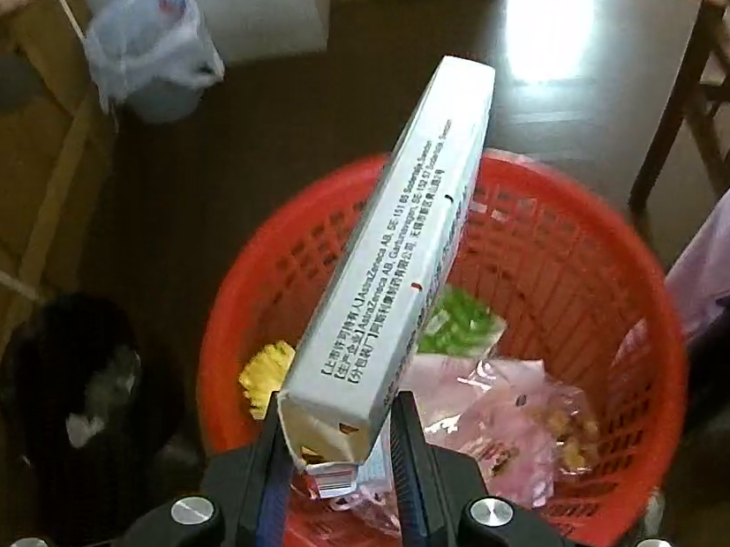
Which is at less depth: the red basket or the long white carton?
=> the long white carton
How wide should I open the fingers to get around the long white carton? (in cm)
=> 2.1 cm
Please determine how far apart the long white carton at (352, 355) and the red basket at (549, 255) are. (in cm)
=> 20.6 cm
